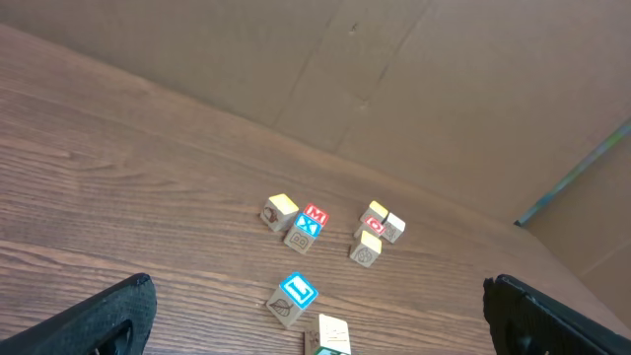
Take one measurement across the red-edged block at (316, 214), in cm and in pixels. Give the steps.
Real size ≈ 3.2 cm
Edge pixels: (306, 206), (327, 222)
Size in pixels = √((327 - 306)² + (222 - 206)²) = 26 px
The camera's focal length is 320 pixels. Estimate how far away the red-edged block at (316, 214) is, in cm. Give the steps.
Depth = focal length × real size / size in pixels = 320 × 3.2 / 26 = 39.4 cm
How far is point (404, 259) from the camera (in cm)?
48.5
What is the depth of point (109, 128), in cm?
38.1
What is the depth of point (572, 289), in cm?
76.3
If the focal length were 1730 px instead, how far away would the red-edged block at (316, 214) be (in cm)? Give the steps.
Depth = focal length × real size / size in pixels = 1730 × 3.2 / 26 = 212.9 cm
